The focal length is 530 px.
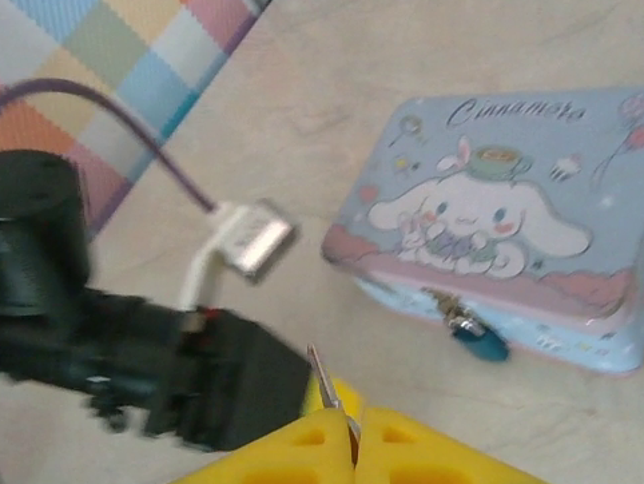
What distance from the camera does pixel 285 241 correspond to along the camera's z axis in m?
0.286

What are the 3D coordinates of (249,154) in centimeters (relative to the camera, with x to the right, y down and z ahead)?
(-8.1, -9.8, 59.1)

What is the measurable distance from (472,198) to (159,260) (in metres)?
0.394

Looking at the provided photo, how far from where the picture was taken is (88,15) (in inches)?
28.08

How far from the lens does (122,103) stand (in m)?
0.771

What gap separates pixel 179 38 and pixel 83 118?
19.3 cm

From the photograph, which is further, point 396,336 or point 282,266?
point 282,266

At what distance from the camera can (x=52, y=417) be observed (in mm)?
526

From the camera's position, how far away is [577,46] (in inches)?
15.60

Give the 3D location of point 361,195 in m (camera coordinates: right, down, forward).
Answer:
(0.025, -0.029, 0.328)

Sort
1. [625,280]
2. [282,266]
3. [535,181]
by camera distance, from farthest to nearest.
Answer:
[282,266]
[535,181]
[625,280]

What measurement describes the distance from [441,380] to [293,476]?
0.258 m

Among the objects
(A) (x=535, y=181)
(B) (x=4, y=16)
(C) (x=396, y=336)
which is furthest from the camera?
(B) (x=4, y=16)

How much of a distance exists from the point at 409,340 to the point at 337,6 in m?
0.496

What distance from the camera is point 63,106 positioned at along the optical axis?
28.05 inches

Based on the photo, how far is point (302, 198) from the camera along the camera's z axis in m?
0.490

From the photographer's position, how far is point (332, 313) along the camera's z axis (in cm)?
39.2

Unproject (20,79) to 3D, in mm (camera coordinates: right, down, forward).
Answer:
(-380, -205, 674)

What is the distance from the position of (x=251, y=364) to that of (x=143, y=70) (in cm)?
65.2

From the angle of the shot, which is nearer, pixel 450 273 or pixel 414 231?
pixel 450 273

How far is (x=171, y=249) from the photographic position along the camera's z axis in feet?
1.880

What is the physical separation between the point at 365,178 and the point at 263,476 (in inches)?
10.85
